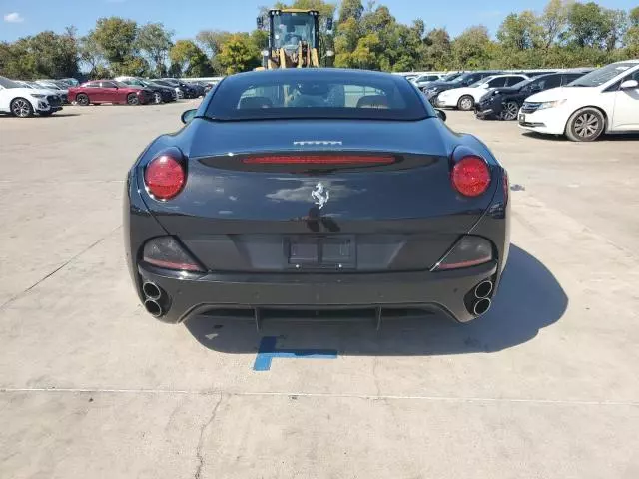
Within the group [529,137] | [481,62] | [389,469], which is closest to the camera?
[389,469]

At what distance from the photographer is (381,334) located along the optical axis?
10.2ft

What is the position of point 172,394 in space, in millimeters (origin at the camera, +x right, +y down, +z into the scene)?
(-706, 744, 2562)

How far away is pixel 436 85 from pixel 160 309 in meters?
23.8

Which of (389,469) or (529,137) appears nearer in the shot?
(389,469)

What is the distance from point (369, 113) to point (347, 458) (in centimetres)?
187

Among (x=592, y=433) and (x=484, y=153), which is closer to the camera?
(x=592, y=433)

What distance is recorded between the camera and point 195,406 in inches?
97.3

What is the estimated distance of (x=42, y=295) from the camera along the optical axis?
3.69 m

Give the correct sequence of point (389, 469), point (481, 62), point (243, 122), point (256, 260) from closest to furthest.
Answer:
point (389, 469)
point (256, 260)
point (243, 122)
point (481, 62)

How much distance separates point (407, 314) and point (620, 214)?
4107 millimetres

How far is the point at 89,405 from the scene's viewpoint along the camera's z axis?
2475mm

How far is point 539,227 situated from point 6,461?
4.71 meters

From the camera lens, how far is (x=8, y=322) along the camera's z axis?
3.31 m

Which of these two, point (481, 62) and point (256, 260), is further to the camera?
point (481, 62)

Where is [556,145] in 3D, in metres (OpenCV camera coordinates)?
(4.91, -1.96, 11.09)

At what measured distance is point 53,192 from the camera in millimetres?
6992

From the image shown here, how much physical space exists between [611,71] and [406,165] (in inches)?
447

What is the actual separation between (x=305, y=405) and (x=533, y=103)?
1164 cm

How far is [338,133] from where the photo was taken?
266cm

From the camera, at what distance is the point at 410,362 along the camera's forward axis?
112 inches

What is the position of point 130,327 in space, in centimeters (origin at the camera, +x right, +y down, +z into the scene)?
(-115, 54, 324)

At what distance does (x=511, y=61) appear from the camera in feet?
162
